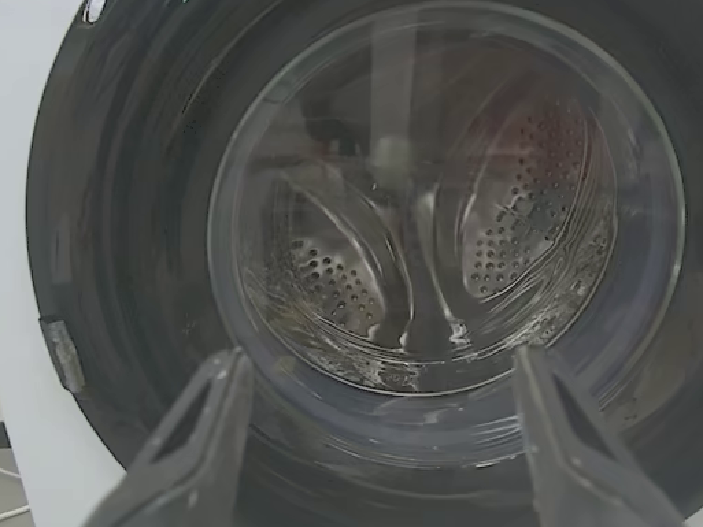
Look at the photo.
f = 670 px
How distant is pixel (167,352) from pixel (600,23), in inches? Approx. 13in.
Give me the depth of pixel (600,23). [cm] Approx. 37cm.
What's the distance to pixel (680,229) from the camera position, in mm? Approx. 419mm.
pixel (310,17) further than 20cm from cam Yes.
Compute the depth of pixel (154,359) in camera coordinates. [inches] Approx. 17in.
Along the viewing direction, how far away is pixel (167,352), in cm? Approx. 43cm.
